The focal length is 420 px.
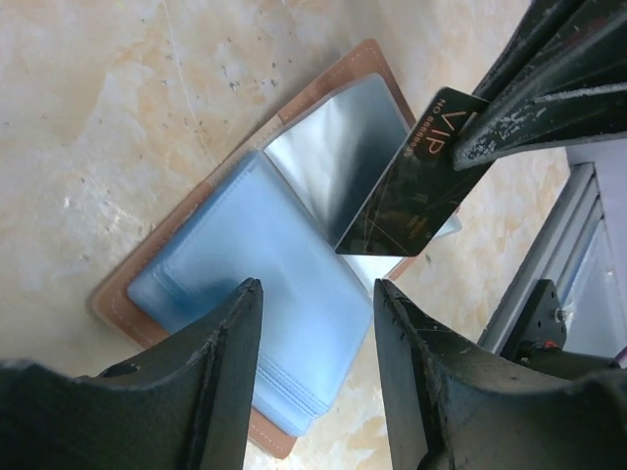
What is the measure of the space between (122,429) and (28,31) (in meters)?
0.126

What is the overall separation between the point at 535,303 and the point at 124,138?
33.8 centimetres

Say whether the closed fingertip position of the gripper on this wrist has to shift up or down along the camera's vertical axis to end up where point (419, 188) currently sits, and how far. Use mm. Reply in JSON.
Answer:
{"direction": "up", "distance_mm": 39}

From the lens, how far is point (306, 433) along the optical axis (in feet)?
0.625

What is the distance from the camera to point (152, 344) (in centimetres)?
14.2

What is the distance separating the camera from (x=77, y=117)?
5.15 inches

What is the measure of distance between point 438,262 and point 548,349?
13.4 cm

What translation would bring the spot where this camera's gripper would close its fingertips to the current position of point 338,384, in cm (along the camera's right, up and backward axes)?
(0.9, -4.5, -3.4)

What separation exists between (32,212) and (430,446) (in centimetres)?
12.1

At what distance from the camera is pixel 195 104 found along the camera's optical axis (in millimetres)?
158

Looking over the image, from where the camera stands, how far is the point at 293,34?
19.2 cm

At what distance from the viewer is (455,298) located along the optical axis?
0.280m

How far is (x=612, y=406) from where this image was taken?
33 millimetres

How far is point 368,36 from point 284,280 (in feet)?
0.475

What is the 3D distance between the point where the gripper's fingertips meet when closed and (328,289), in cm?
3.3

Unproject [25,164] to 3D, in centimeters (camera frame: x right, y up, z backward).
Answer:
(-8.3, 2.0, -12.1)

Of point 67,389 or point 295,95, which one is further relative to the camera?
point 295,95

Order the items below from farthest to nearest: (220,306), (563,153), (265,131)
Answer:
(563,153), (265,131), (220,306)

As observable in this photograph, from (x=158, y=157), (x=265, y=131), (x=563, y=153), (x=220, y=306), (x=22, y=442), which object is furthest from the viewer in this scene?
(x=563, y=153)

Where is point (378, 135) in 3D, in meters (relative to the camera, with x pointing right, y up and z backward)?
(0.030, 0.046, -0.195)

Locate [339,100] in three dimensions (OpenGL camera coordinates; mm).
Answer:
(11, 58, -183)

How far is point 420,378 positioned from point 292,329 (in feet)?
0.308

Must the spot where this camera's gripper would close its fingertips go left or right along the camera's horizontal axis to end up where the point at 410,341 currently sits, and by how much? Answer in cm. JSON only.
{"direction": "right", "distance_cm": 1.9}

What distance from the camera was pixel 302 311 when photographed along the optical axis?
0.172m

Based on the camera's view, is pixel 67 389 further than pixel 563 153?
No

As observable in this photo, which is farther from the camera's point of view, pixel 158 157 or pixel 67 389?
pixel 158 157

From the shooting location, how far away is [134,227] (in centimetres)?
14.1
